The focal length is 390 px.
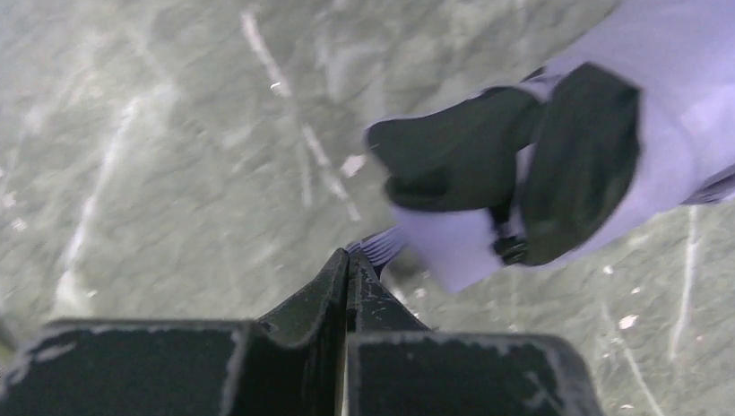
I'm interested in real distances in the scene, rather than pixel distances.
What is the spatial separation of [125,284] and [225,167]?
6.3 cm

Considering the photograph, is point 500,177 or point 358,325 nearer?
point 358,325

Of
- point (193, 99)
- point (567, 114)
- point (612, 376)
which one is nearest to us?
point (567, 114)

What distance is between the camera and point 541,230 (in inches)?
3.97

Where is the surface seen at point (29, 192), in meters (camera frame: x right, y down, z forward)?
(-0.124, -0.006, 0.140)

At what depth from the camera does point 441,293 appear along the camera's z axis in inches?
6.39

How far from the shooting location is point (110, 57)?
0.13 metres

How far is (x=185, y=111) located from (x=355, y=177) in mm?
65

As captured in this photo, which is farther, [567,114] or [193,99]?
[193,99]

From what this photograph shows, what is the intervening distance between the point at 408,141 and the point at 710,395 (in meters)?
0.20

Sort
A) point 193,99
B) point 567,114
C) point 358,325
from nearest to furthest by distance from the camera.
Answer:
1. point 358,325
2. point 567,114
3. point 193,99

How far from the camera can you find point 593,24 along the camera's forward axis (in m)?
0.14

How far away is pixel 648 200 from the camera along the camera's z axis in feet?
0.31

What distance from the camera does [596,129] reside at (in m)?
0.09

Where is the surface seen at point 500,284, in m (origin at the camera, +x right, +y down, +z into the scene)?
(0.056, 0.032, 0.163)

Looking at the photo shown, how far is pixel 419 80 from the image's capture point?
0.14 m

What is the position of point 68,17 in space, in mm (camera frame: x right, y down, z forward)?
(-99, -63, 127)

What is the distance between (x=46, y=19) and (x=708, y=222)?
0.26m

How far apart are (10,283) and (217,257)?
0.08 m

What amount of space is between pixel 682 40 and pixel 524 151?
4.8 cm

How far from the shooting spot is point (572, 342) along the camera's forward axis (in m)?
0.17

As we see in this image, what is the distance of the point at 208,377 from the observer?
32 mm
